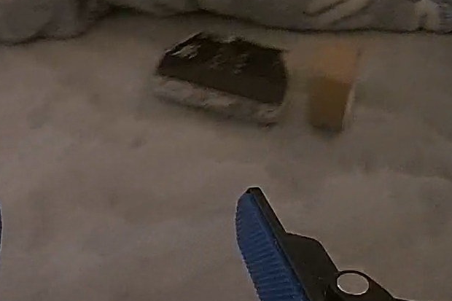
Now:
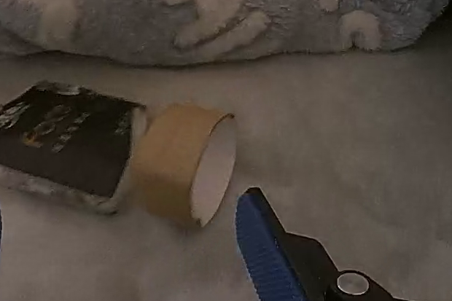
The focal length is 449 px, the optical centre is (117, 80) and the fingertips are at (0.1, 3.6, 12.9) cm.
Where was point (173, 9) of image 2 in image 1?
out of view
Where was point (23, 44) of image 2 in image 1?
[189, 1]
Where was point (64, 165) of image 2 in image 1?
[242, 84]
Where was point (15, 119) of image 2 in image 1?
[194, 53]
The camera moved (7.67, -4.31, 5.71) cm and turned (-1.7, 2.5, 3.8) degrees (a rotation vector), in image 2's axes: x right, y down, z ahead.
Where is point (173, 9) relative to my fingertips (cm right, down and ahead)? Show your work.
In image 1: out of view, so can't triangulate
Depth by eye ≈ 20.2 cm
Right of the camera = (x − centre x) × depth ÷ focal length = (173 − 117) × 20.2 ÷ 449 = 2.5 cm
Down from the camera = (y − centre y) × depth ÷ focal length = (9 − 80) × 20.2 ÷ 449 = -3.2 cm
From the fingertips = (right, down, depth) − fingertips = (2.5, -3.2, 20.2) − (0.1, 3.6, 12.9) = (2.4, -6.8, 7.3) cm
If I closed now, would that point be between the fingertips? no
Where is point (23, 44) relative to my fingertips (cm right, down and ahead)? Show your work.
In image 1: (189, 1)
Lens distortion: small
With the camera's turn undone = (189, 1) rotated by (1.7, -2.5, -3.8) degrees = (164, -16)
Parallax in x = 164 − 23 = 141 px
Pixels from centre = 164 − 117 = 47 px
Depth = (focal length × move right − pixels from centre × move ahead) ÷ parallax = (449 × 7.67 − 47 × 5.71) ÷ 141 = (3443.83 − 268.37) ÷ 141 = 3175.46 ÷ 141 = 22.5 cm
Right of the camera = (x − centre x) × depth ÷ focal length = (23 − 117) × 22.5 ÷ 449 = -4.7 cm
Down from the camera = (y − centre y) × depth ÷ focal length = (44 − 80) × 22.5 ÷ 449 = -1.8 cm
From the fingertips = (right, down, depth) − fingertips = (-4.7, -1.8, 22.5) − (0.1, 3.6, 12.9) = (-4.8, -5.4, 9.6) cm
If I closed now, would that point be between the fingertips? no
